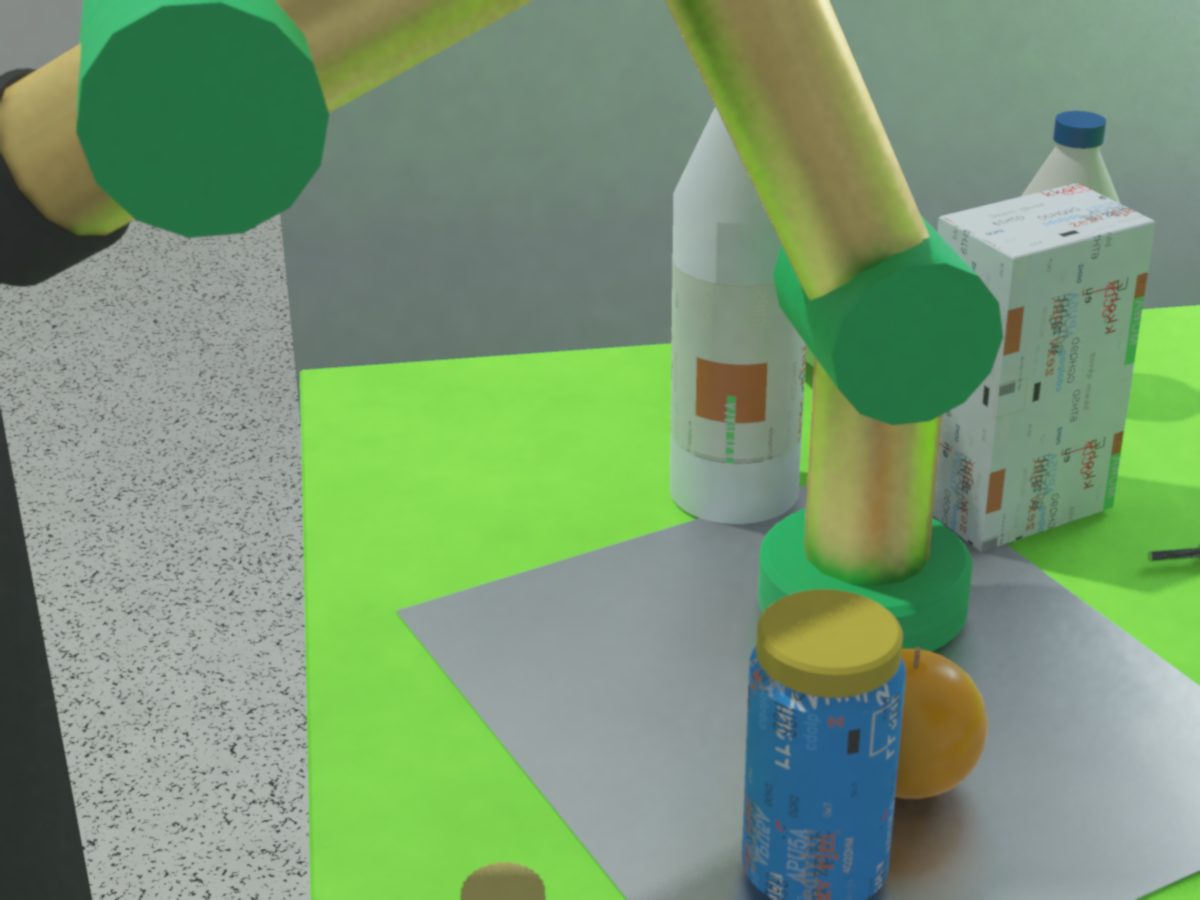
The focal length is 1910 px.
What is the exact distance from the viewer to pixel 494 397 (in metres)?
1.235

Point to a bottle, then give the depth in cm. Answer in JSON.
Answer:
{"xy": [730, 347], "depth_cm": 104.1}

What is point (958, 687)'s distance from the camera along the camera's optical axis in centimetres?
86.4

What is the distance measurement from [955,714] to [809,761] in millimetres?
107

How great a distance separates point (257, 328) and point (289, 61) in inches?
99.43

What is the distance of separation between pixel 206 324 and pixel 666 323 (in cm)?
178.3

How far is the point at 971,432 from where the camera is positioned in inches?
41.26

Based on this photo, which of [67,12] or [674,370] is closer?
[674,370]

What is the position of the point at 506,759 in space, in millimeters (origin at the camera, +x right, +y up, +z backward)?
(-45, -149, -919)

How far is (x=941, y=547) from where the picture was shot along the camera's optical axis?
1.009 m

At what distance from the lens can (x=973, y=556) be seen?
1.065 metres

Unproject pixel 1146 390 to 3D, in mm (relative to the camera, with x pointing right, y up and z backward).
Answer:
(353, 38, -1237)

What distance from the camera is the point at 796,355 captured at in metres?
1.059

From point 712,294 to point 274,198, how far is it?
398mm

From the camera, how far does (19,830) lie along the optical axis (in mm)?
1216

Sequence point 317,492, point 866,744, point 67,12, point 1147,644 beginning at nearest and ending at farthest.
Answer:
1. point 866,744
2. point 1147,644
3. point 317,492
4. point 67,12

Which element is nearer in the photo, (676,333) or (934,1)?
(676,333)

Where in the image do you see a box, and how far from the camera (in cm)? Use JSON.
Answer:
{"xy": [1046, 363], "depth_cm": 102.6}

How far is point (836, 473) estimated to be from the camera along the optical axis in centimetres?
95.5
